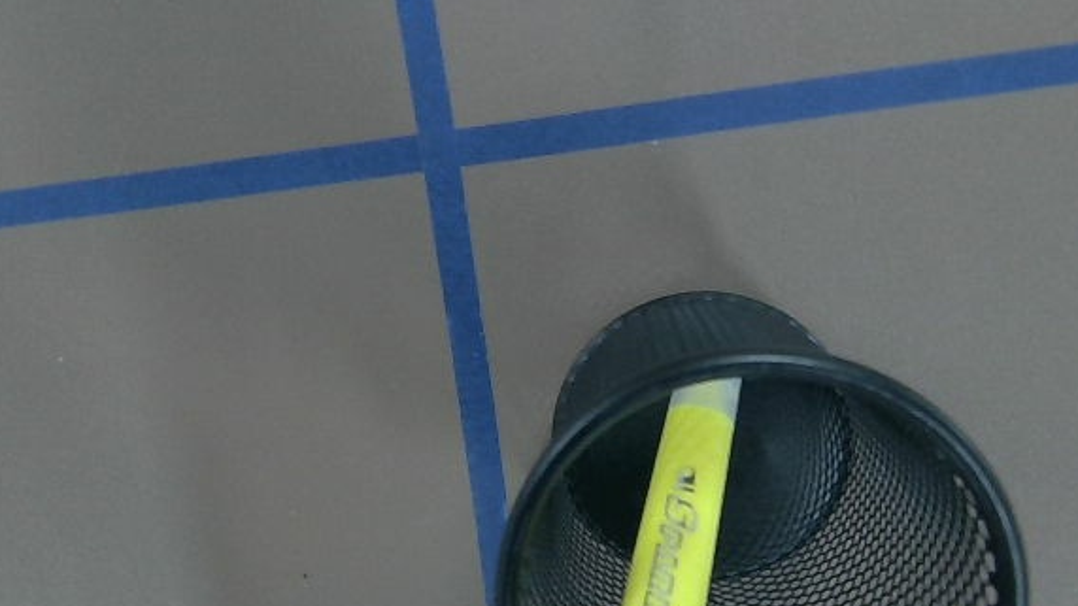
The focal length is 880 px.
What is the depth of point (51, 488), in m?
0.255
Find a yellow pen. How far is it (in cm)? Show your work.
Pixel: (673, 565)
Edge pixels: (632, 560), (710, 575)
Apparent span = sqrt((710 - 632)^2 + (575 - 560)^2) = 79 px
Real span ≈ 1.5 cm
Distance from the camera = focal length * real span / apparent span = 880 * 1.5 / 79 = 16.7 cm
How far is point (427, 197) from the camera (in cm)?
23.7
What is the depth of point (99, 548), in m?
0.257
